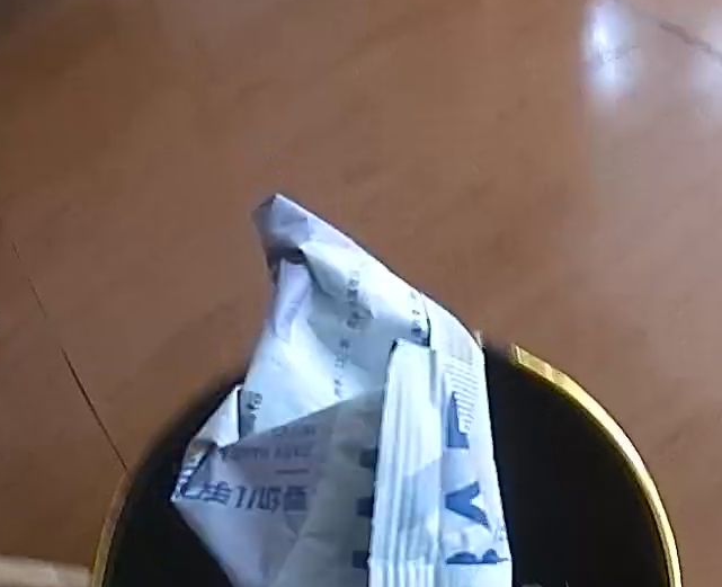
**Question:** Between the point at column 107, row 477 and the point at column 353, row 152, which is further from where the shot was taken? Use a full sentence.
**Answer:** For the point at column 353, row 152 versus the point at column 107, row 477, the deeper object is the point at column 353, row 152.

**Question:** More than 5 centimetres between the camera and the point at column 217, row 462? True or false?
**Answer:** true

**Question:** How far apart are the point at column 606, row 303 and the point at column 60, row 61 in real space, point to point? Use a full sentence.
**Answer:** The estimated distance from the point at column 60, row 61 to the point at column 606, row 303 is 90.2 centimetres.

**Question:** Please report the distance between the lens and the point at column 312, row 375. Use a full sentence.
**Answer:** The point at column 312, row 375 lies at roughly 11.2 centimetres from the camera.

